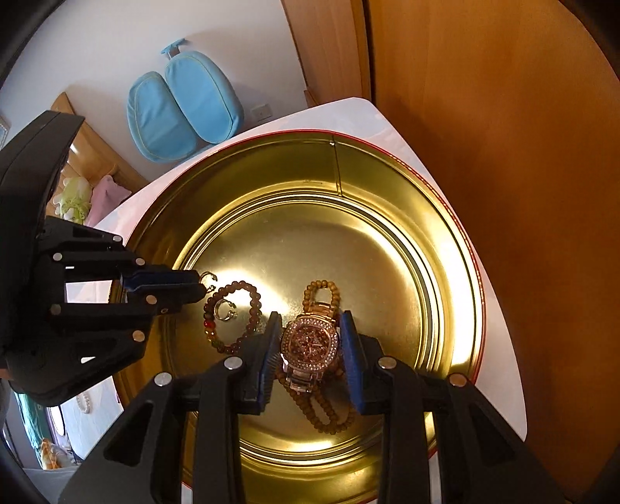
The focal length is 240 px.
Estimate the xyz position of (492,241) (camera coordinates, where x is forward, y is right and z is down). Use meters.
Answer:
(0.215, 0.206, -0.018)

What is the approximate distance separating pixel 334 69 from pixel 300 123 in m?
0.33

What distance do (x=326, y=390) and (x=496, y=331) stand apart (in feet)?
0.50

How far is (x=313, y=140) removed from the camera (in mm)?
168

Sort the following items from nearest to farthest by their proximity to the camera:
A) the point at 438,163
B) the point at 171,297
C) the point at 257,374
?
the point at 257,374 < the point at 171,297 < the point at 438,163

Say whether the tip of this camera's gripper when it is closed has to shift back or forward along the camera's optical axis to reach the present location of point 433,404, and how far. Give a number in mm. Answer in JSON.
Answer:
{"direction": "back", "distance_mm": 67}

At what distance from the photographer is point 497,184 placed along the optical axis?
0.579 feet

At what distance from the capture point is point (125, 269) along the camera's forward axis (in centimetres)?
11.9

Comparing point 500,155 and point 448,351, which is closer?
point 448,351

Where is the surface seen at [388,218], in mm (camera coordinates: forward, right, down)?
(193, 64, -34)

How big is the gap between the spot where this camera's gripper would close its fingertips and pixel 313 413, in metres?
0.09

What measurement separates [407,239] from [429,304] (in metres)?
0.06

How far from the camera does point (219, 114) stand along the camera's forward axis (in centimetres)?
66.2

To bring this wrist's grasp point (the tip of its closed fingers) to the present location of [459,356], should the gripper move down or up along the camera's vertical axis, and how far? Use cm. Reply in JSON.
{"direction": "down", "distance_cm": 2.2}

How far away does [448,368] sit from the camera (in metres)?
0.12

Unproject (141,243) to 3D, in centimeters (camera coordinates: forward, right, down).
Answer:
(17.0, -15.1, -1.2)

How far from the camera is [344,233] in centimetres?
20.7

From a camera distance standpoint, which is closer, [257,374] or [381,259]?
[257,374]

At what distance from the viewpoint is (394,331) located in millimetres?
169

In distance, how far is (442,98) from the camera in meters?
0.20

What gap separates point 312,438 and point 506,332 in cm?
18.7

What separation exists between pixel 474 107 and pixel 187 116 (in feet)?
2.85

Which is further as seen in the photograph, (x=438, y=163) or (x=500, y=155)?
(x=438, y=163)

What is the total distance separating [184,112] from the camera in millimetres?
640

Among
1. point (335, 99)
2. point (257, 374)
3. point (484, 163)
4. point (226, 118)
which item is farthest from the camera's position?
point (226, 118)

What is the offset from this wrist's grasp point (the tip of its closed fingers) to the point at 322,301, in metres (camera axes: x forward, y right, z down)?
(0.059, 0.007, -0.001)

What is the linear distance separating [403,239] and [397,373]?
0.444 feet
